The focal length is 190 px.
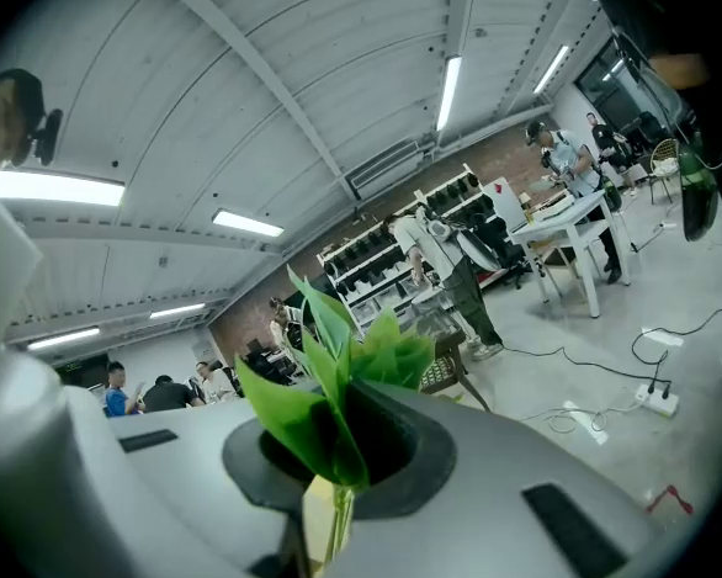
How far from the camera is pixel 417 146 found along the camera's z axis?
8.470 feet

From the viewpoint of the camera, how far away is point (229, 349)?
433.2 centimetres

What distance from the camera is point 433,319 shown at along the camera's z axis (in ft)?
4.116

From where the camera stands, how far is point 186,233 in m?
1.834

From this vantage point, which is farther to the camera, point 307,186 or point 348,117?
point 307,186

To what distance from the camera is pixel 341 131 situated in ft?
6.333

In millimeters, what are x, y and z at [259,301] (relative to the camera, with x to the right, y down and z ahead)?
(-2467, 299, 4137)

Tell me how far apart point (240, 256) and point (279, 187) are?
5.973ft

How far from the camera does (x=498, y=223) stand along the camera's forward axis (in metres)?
2.467

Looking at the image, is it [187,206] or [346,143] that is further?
[346,143]

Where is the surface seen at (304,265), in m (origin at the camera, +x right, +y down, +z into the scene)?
(-1.203, -0.508, 3.866)

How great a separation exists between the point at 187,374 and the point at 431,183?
270.44 inches

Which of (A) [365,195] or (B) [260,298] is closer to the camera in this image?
(A) [365,195]

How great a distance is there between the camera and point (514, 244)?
7.851ft

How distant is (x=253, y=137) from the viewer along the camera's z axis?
4.474ft

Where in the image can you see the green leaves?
(338, 375)

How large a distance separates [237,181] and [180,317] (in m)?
3.672

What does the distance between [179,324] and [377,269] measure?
16.234 ft
